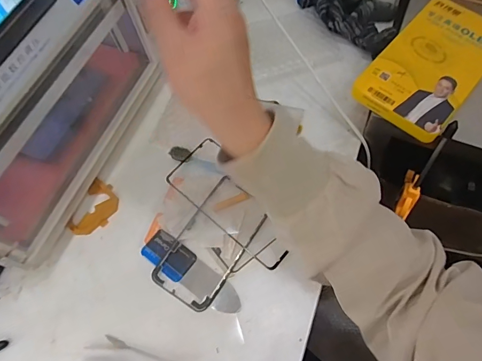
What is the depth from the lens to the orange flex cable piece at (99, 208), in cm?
42.5
